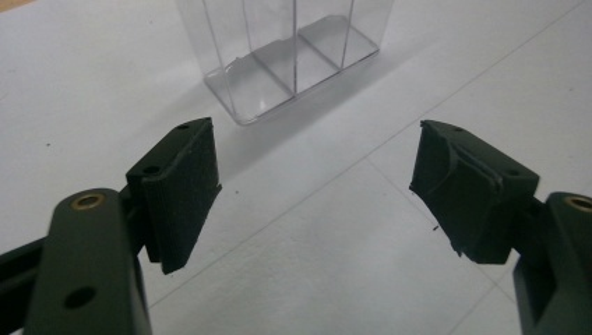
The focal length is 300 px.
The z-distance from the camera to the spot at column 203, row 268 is 15cm.
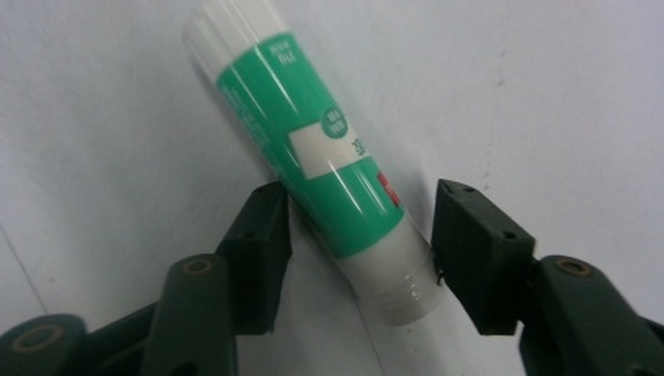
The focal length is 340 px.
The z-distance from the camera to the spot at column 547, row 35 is 11cm.
